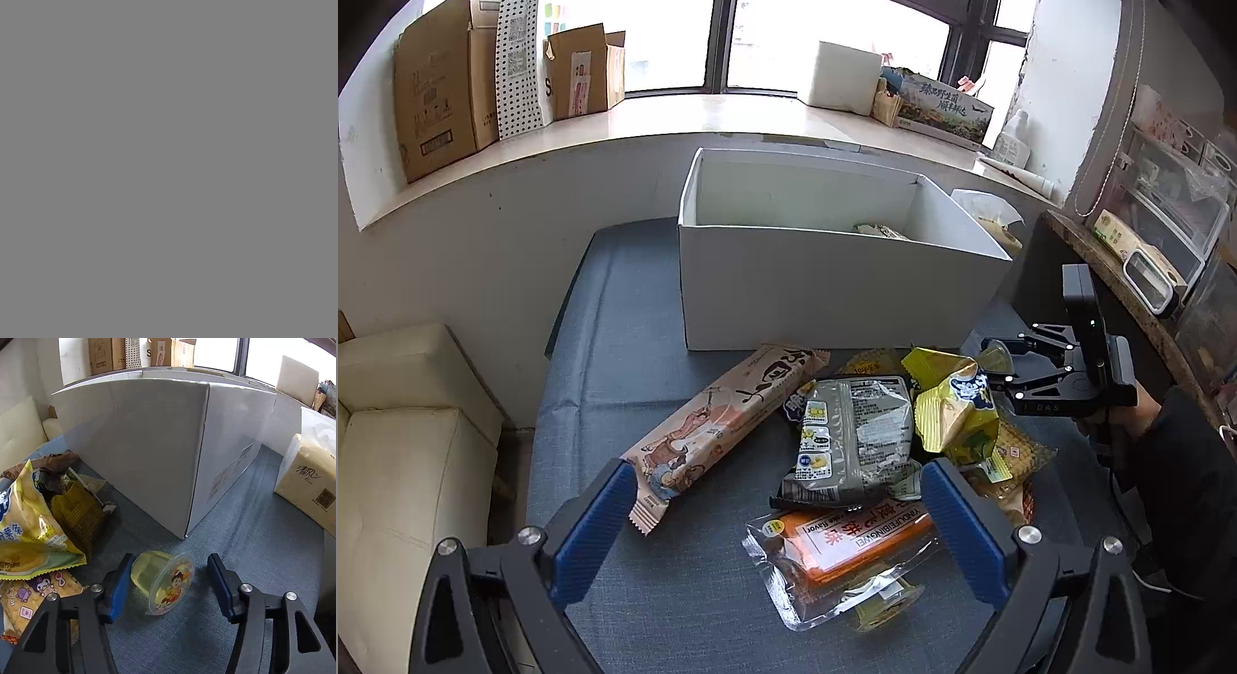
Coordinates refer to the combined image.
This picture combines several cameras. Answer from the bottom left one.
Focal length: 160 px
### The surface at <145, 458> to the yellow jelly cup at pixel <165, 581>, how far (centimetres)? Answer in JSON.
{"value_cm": 7.9}

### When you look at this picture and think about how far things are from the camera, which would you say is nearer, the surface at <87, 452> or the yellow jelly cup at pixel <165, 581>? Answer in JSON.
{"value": "yellow jelly cup at pixel <165, 581>"}

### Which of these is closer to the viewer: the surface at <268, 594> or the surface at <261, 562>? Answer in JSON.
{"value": "surface at <268, 594>"}

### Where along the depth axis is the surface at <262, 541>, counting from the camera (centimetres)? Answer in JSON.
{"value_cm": 13.6}

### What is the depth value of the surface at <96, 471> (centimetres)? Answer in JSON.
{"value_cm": 19.3}

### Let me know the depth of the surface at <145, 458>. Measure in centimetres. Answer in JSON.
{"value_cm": 10.1}

